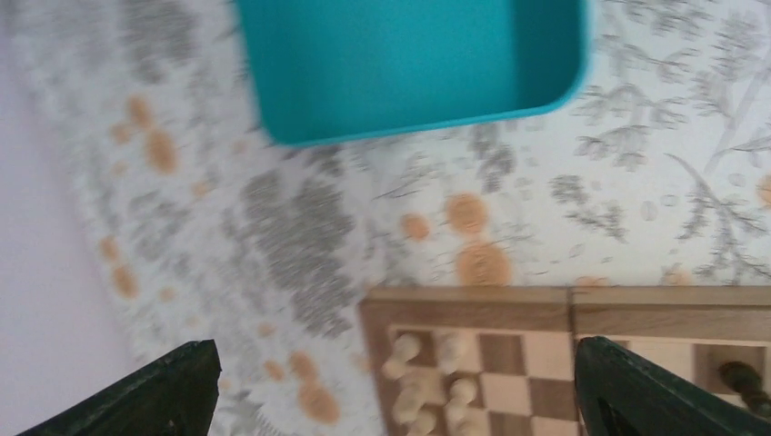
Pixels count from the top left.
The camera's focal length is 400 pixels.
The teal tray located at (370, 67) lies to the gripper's left.
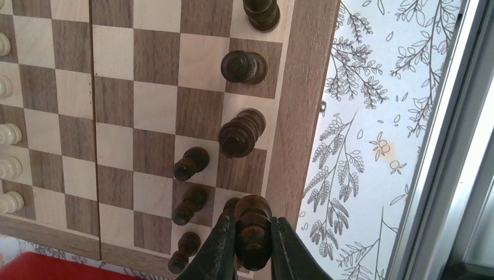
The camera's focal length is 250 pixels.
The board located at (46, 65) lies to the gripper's left.
